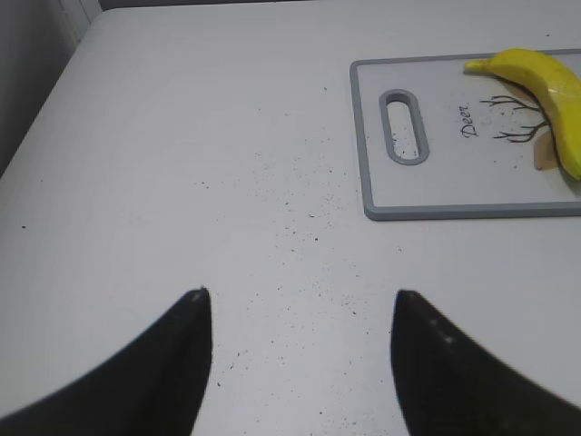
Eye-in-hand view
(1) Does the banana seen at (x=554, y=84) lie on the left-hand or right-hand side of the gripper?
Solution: right
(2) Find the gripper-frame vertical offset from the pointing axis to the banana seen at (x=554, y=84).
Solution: up 29 millimeters
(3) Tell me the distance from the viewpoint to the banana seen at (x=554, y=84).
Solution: around 435 millimeters
